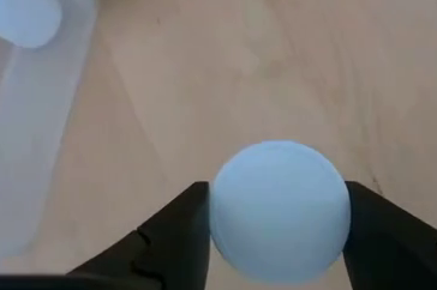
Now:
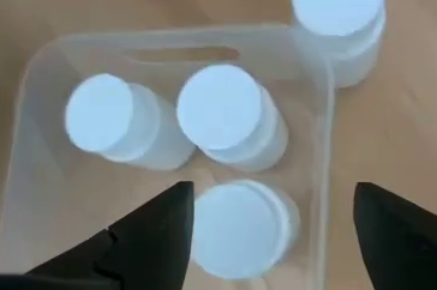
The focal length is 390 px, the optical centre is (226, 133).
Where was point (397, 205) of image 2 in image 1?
on the gripper
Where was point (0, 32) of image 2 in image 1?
out of view
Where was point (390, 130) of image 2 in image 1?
[162, 19]
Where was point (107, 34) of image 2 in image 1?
out of view
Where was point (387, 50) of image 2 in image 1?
out of view
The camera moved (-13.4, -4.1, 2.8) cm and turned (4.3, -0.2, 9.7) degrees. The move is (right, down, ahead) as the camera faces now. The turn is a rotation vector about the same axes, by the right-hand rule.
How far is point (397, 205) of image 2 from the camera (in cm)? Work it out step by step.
Match in image 1: it moves with the camera, so can't triangulate
Depth by eye: about 8.8 cm
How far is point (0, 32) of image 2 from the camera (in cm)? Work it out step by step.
Match in image 1: out of view, so can't triangulate
Depth by eye: about 29.5 cm
